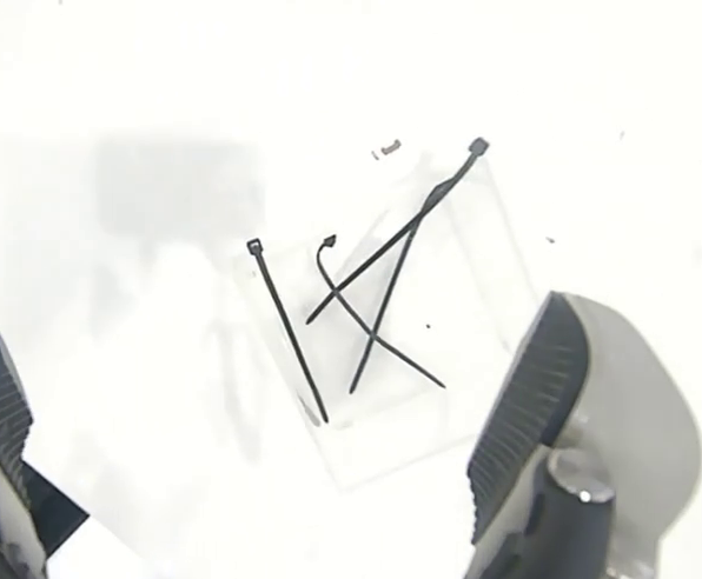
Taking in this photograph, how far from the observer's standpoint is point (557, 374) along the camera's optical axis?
0.096 metres

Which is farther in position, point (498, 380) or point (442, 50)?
point (498, 380)

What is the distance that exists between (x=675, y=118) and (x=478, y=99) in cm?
7.6

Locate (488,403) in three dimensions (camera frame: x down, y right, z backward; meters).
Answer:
(0.050, 0.056, -0.242)

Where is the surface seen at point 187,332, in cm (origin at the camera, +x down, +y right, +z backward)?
(1.8, -7.1, -21.6)

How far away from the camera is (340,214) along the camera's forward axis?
0.714 feet

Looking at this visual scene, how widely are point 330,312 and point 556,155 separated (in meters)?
0.109

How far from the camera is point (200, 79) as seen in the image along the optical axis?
0.654 feet

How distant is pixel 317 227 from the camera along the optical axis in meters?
0.217

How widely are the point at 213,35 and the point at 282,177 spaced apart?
0.198 feet

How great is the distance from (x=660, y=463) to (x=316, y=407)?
6.21 inches

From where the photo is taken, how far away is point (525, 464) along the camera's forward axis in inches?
3.49

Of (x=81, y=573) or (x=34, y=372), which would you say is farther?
(x=81, y=573)

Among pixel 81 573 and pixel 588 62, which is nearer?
pixel 588 62

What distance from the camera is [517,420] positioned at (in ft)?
0.326

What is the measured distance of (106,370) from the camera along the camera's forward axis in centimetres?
21.3

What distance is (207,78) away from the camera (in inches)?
7.86
